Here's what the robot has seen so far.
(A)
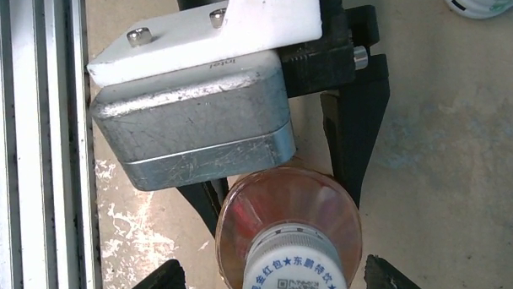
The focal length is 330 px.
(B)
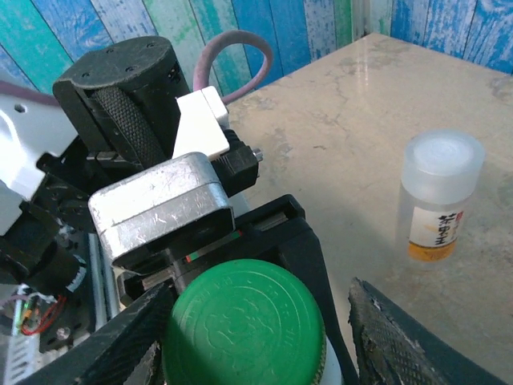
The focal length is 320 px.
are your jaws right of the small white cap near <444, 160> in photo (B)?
No
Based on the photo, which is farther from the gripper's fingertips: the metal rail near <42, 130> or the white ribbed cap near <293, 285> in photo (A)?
metal rail
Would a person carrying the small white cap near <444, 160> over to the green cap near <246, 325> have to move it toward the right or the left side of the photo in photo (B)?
left
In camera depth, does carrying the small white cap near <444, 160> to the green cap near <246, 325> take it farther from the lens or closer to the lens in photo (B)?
closer
